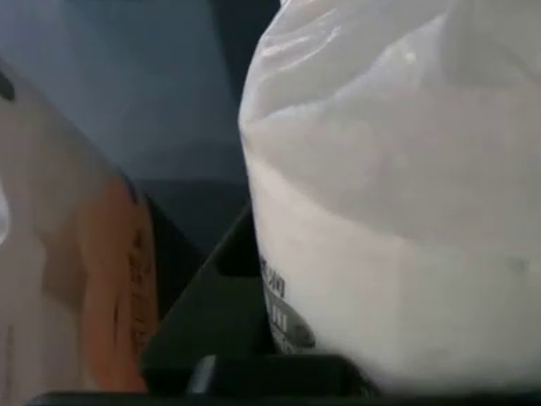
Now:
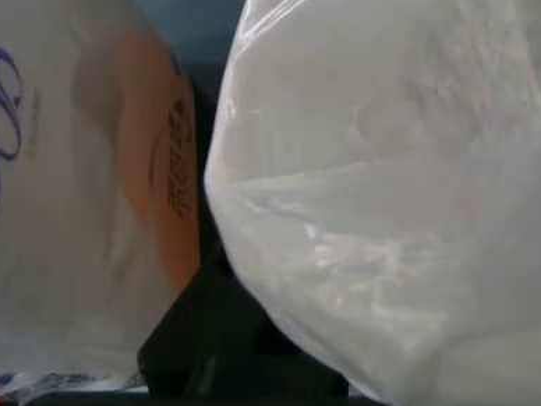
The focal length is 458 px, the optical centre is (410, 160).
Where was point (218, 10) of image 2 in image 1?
[176, 139]
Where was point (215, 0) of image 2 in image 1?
[173, 129]
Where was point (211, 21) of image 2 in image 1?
[170, 152]
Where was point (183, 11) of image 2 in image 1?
[141, 142]
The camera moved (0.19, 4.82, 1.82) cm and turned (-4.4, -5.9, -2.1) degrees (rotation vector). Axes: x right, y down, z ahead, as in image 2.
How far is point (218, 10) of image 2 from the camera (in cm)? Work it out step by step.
Same point in image 1: (176, 139)
Lens distortion: small
With the camera's turn undone = (176, 139) rotated by (4.4, 5.9, 2.1) degrees = (233, 98)
Parallax in y = 98 − 10 = 88 px
Pixels from centre = 98 − 160 = -62 px
Depth = (focal length × move down − pixels from centre × move ahead) ÷ parallax = (458 × 4.82 − (-62) × 1.82) ÷ 88 = (2207.56 − (-112.84)) ÷ 88 = 2320.4 ÷ 88 = 26.4 cm
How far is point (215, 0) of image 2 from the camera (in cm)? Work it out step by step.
Same point in image 1: (173, 129)
Lens distortion: small
With the camera's turn undone = (173, 129) rotated by (4.4, 5.9, 2.1) degrees = (230, 88)
Parallax in y = 88 − 0 = 88 px
Pixels from centre = 88 − 160 = -72 px
Depth = (focal length × move down − pixels from centre × move ahead) ÷ parallax = (458 × 4.82 − (-72) × 1.82) ÷ 88 = (2207.56 − (-131.04)) ÷ 88 = 2338.6 ÷ 88 = 26.6 cm
